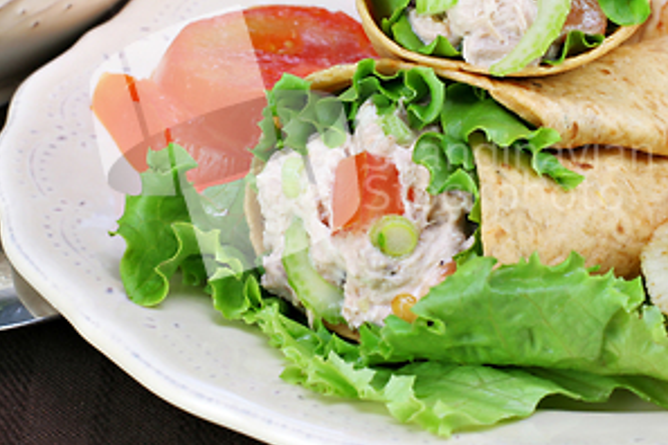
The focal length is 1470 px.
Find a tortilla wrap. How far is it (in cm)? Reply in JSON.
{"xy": [585, 207], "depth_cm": 29.4}
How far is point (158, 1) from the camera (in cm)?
37.5
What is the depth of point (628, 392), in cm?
27.8
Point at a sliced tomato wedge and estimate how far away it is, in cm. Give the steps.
Location: (255, 52)
Endpoints: (154, 77), (360, 28)
Size in pixels = √((360 − 154)² + (77 − 28)²) = 212 px
Physical size ≈ 5.0 cm
Distance = focal length × physical size ÷ size in pixels = 1470 × 5.0 ÷ 212 = 34.7 cm
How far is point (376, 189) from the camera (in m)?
0.295
